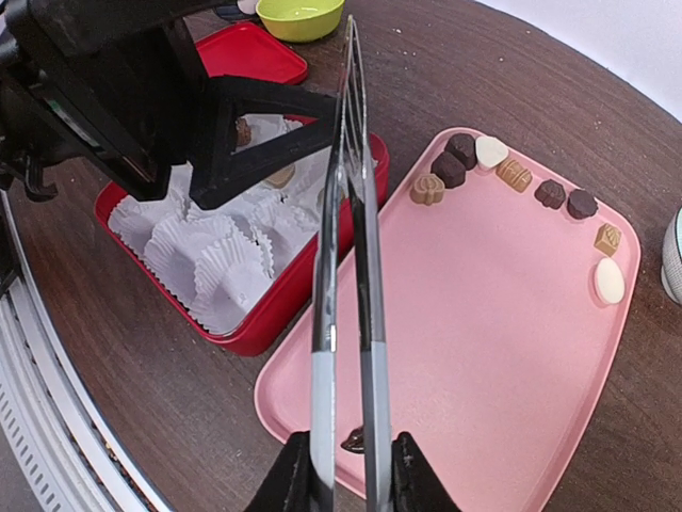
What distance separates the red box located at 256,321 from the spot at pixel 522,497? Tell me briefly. Best guess: 0.222 m.
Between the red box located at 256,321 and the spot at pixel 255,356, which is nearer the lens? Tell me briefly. The red box located at 256,321 is nearer.
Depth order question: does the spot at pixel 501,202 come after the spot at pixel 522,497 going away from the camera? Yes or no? yes
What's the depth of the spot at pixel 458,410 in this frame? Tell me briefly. Close to 0.226 m.
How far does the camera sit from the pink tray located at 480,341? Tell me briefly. Estimated at 0.245 m.
